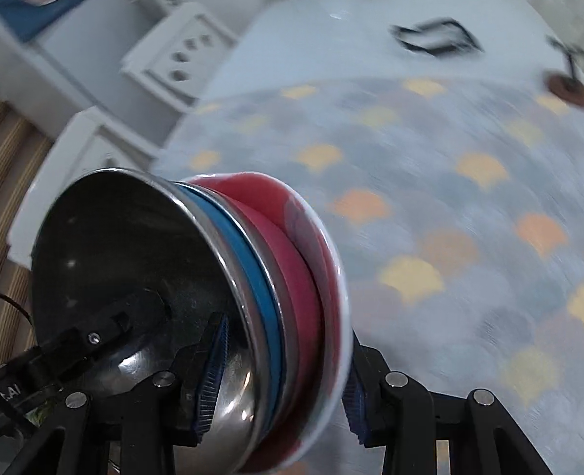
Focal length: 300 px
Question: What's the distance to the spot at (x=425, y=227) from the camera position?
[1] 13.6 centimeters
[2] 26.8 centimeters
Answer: 2

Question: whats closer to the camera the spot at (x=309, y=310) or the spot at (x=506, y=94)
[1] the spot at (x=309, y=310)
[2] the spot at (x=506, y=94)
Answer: 1

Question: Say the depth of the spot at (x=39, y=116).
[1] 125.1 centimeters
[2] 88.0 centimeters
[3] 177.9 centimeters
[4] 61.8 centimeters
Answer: 2

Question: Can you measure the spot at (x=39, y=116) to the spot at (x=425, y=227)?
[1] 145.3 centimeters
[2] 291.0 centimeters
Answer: 1

